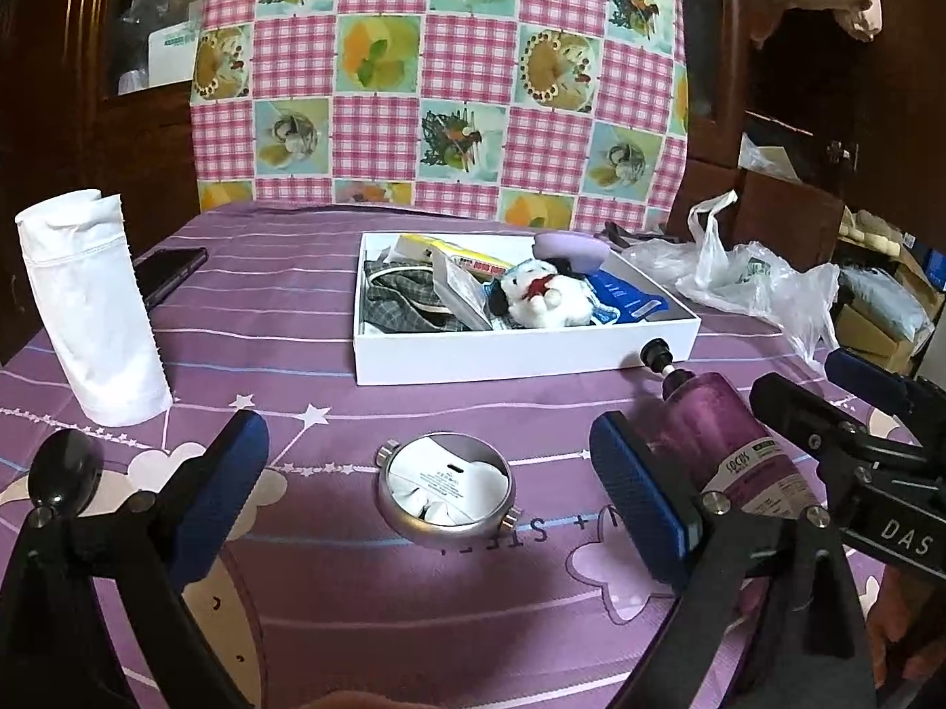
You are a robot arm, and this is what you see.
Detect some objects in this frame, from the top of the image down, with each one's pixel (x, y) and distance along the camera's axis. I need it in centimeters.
white cardboard box: [172, 49]; 52.1 cm
white cloth roll: [74, 247]; 15.3 cm
black smartphone: [158, 274]; 37.1 cm
white plastic bag: [750, 279]; 31.6 cm
white plush toy: [536, 296]; 27.4 cm
blue packet: [618, 301]; 30.6 cm
gray plaid cloth: [392, 303]; 30.2 cm
white cardboard box: [382, 358]; 25.4 cm
purple pump bottle: [705, 424]; 17.1 cm

